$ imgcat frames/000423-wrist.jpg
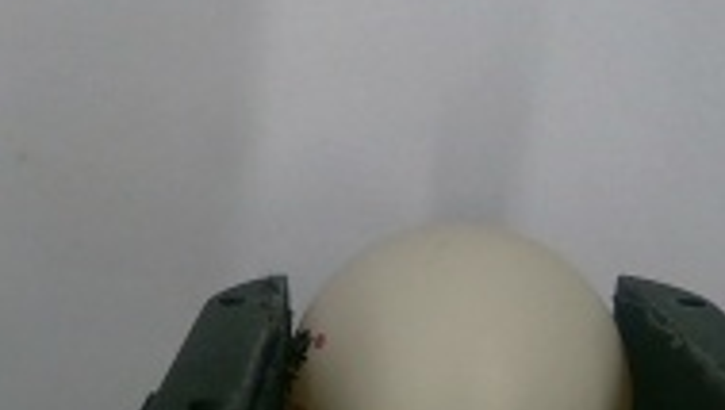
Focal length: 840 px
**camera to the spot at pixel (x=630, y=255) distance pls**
15.1 cm

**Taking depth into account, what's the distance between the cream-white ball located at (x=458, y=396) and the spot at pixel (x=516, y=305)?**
1.2 cm

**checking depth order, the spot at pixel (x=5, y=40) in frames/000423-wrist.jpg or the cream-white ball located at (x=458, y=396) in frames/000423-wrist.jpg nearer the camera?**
The cream-white ball located at (x=458, y=396) in frames/000423-wrist.jpg

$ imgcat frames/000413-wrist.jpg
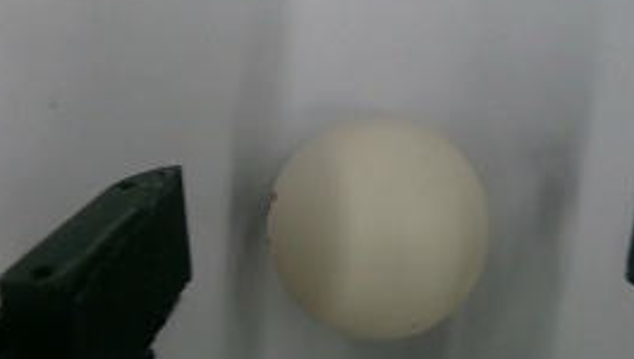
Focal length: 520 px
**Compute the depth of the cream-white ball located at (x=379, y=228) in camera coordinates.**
8.2 cm

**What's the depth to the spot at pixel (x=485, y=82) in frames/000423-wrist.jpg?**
15.1 cm

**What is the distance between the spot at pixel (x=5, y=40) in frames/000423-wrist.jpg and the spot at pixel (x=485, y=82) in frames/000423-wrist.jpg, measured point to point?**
8.7 cm

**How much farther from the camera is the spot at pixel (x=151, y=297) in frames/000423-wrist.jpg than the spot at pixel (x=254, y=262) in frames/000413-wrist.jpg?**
3.2 cm

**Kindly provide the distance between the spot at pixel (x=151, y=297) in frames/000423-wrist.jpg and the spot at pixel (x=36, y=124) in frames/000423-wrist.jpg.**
3.8 cm

